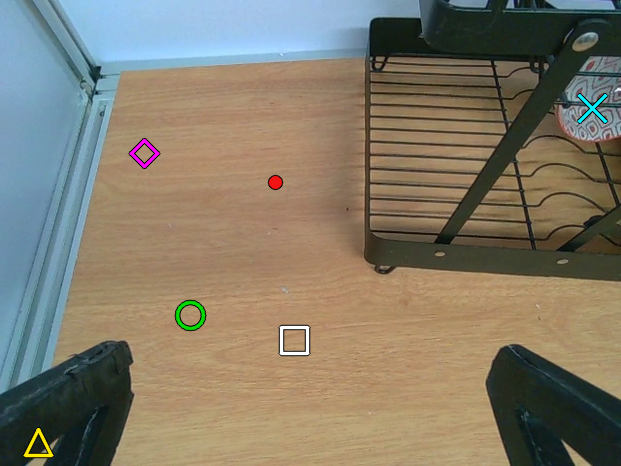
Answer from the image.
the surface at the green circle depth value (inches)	13.4
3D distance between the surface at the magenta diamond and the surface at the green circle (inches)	7.9
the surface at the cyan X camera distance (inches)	13.3
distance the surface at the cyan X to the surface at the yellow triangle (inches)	17.0
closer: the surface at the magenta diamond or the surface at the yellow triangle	surface at the yellow triangle
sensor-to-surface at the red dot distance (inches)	15.9
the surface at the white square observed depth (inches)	13.0
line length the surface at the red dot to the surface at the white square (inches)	6.5
